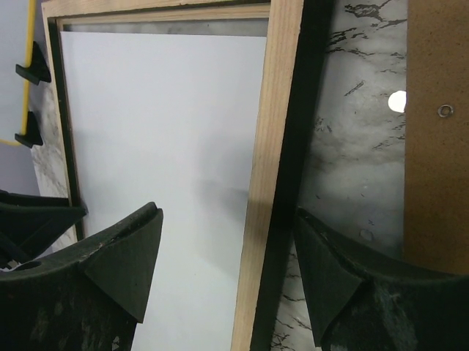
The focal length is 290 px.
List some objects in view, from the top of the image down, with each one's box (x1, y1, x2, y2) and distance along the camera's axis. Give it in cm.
- wooden frame: [43, 0, 333, 351], 10.9 cm
- white paper sheet: [62, 32, 266, 351], 20.9 cm

